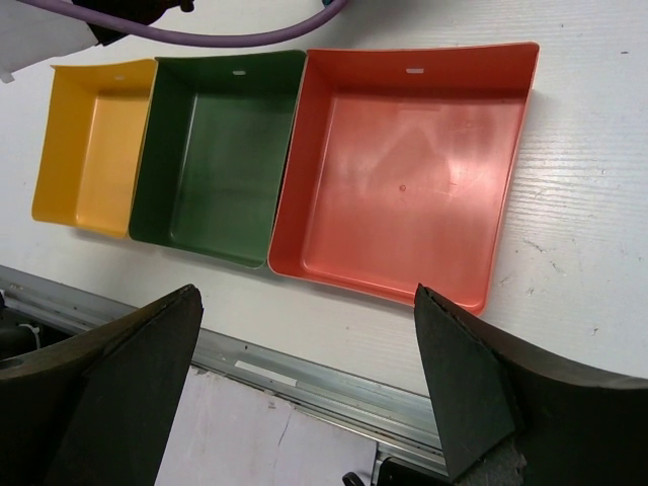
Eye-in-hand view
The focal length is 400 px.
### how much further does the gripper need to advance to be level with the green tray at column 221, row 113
32.9 cm

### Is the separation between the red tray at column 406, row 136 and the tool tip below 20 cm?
No

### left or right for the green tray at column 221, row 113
Left

